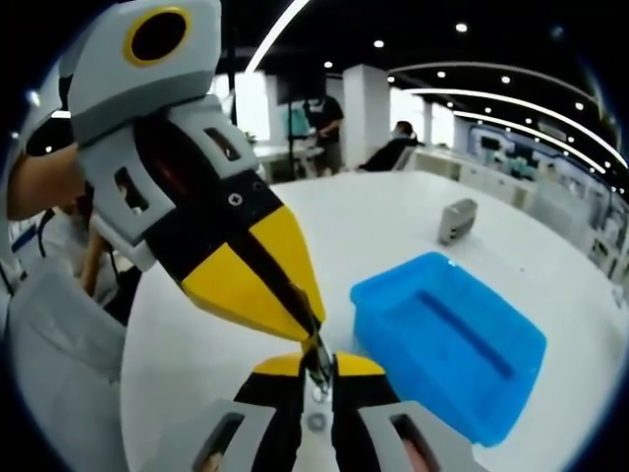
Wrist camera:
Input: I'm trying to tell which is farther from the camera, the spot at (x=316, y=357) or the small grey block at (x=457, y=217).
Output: the small grey block
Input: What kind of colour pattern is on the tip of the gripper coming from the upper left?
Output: yellow and black sections
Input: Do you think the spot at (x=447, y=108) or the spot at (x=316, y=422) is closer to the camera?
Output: the spot at (x=316, y=422)
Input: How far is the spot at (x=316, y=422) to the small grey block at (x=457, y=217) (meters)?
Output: 0.35 meters
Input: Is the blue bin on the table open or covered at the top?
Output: open
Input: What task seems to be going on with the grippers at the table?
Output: handling a small object between two grippers
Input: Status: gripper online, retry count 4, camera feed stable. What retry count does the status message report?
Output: 4
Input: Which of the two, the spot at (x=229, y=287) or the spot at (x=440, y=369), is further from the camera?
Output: the spot at (x=440, y=369)
